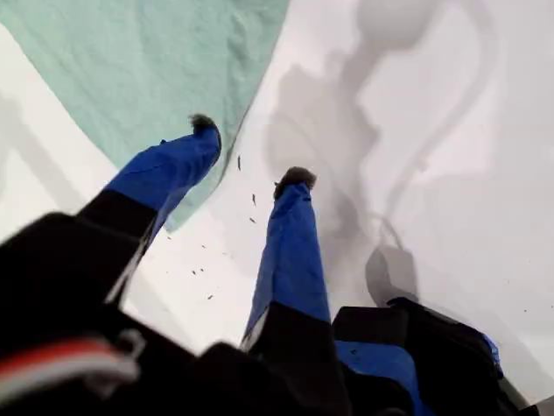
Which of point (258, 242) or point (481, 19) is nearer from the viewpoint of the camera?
point (481, 19)

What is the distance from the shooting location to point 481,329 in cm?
28.0

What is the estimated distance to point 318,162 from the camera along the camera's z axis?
29.2cm

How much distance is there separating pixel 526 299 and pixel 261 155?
0.631ft

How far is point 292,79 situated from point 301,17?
3.7 centimetres

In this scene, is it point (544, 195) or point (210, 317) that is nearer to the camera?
point (544, 195)

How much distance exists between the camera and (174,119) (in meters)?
0.319

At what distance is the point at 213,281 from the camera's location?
33.9cm

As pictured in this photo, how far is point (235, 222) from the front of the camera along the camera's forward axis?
12.62 inches

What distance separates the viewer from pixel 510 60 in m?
0.229

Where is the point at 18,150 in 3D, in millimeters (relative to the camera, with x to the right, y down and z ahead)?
(-227, -51, 381)

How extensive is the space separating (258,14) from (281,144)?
83 mm

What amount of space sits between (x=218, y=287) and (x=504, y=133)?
0.224 meters

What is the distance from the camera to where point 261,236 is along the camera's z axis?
31.7 centimetres

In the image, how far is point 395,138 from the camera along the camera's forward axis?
10.60 inches

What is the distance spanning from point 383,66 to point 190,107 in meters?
0.137

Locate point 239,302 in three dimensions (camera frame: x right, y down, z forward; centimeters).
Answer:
(-2.9, 7.4, 33.5)

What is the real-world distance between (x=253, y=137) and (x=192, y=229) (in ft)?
0.292

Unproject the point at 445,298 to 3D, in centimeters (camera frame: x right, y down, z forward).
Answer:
(11.1, 5.9, 28.3)

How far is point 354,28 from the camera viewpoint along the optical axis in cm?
26.1
